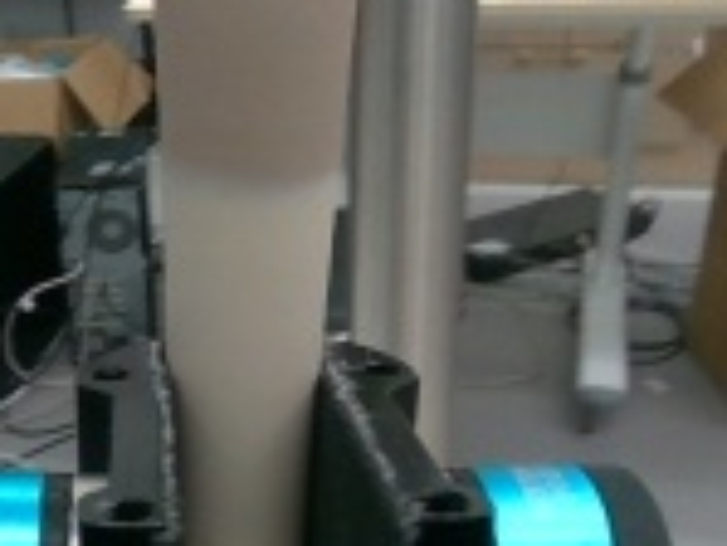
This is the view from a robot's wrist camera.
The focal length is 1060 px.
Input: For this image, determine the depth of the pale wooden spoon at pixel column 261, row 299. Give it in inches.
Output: 3.6 inches
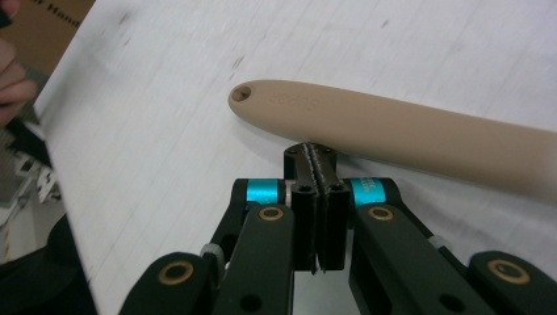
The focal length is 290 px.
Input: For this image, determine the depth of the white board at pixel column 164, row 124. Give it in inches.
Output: 7.4 inches
